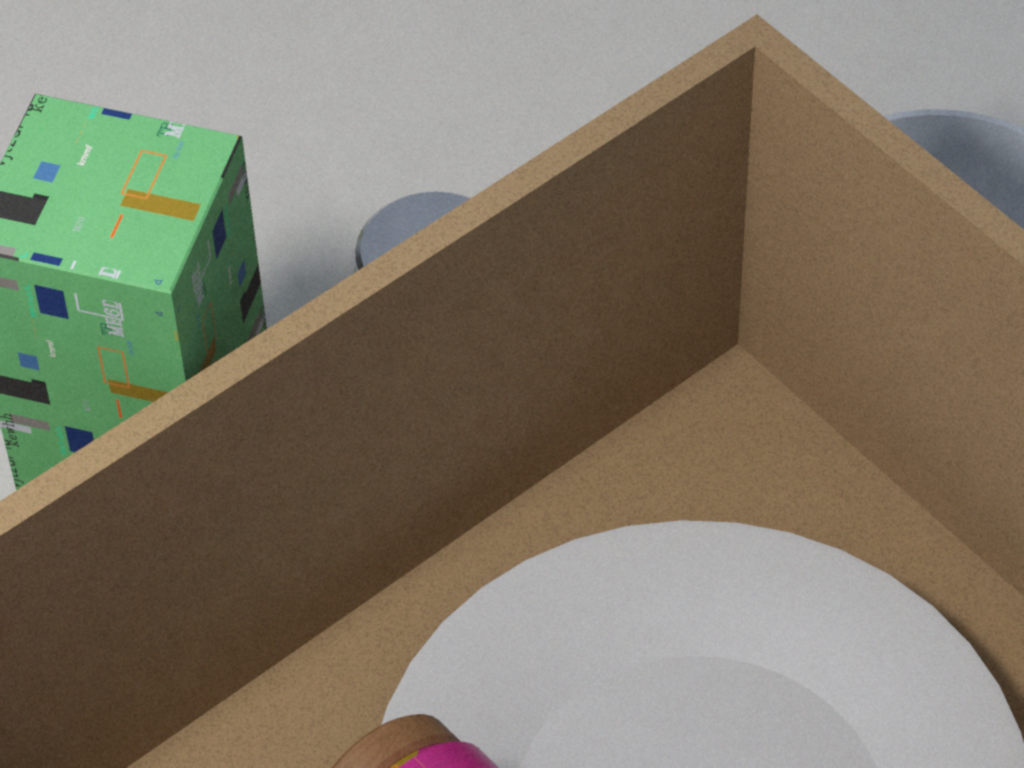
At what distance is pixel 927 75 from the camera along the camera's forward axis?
52.79 inches

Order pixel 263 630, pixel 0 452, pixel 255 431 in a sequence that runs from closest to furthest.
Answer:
pixel 255 431, pixel 263 630, pixel 0 452

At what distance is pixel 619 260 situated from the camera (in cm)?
115.1

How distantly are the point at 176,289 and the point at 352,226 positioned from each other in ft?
0.938

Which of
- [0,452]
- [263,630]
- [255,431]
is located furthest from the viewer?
[0,452]

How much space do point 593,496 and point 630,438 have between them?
1.20 inches

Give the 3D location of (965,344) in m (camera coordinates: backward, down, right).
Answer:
(-1.116, -0.014, 0.156)

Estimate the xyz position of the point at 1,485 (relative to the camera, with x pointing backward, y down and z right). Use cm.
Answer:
(-122.3, 3.8, -19.3)

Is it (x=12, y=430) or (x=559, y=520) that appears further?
(x=559, y=520)

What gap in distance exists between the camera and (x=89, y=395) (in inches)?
42.13

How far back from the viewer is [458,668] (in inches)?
45.17

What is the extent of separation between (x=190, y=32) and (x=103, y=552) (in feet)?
1.237

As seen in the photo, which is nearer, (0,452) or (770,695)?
(770,695)

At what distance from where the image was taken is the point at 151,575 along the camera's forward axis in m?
1.075

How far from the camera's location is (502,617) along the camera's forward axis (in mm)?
1159

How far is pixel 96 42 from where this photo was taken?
1.362 meters

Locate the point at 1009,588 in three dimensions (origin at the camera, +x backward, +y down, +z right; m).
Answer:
(-1.182, 0.075, 0.182)

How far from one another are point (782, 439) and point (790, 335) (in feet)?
0.133

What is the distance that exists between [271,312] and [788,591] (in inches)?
9.58

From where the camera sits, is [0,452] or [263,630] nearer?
[263,630]

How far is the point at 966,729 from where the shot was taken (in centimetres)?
112.9

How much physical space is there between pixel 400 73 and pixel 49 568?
0.382 meters

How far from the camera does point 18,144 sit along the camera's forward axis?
1.050 meters
